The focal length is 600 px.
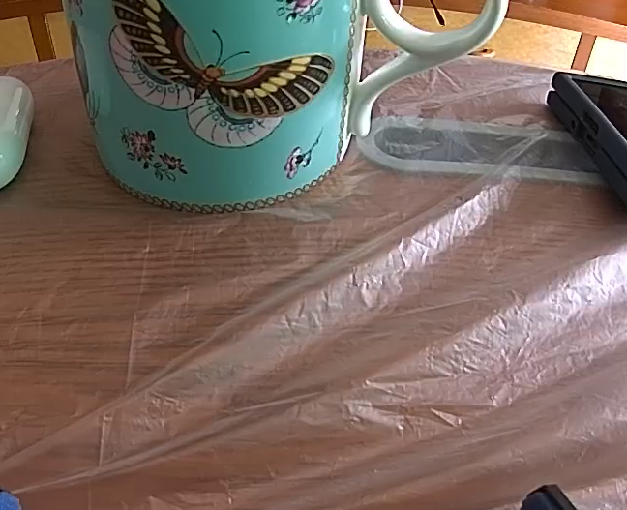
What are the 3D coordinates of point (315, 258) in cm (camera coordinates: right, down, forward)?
(0.1, 0.1, 14.9)

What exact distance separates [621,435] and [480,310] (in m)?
0.047

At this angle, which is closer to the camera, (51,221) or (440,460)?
(440,460)

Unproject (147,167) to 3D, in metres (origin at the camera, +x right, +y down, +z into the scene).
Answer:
(-0.043, -0.023, 0.149)

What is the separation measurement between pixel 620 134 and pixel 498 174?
5.0cm

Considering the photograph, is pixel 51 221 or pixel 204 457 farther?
pixel 51 221

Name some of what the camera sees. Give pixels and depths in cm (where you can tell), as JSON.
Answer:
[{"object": "clear plastic sheet", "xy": [419, 362]}, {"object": "turquoise butterfly mug", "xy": [215, 43], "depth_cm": 12.2}]

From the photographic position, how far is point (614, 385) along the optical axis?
0.428 ft

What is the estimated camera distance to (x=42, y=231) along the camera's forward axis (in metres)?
0.151

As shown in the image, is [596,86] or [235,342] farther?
[596,86]

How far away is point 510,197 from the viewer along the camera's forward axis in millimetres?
172

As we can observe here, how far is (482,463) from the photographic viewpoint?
116mm

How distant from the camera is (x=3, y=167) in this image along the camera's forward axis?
15.8cm

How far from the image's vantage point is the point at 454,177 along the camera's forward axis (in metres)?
0.176

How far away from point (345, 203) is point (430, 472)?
7.8cm

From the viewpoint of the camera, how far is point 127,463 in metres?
0.110

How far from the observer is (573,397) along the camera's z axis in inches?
5.03

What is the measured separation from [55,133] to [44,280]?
0.210 ft
